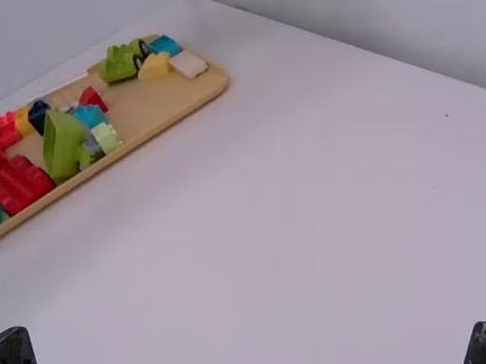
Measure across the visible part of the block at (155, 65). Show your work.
True size ≈ 4.3 cm
Edge pixels: (140, 68), (169, 63)
Size in the image = √((169 − 140)² + (68 − 63)²) = 29 px
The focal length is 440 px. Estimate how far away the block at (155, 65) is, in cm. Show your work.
Depth = focal length × true size / size in the image = 440 × 4.3 / 29 = 65.2 cm
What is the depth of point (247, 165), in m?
0.452
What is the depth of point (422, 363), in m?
0.272
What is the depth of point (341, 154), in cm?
42.3
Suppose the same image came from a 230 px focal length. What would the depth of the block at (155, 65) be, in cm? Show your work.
Depth = focal length × true size / size in the image = 230 × 4.3 / 29 = 34.1 cm
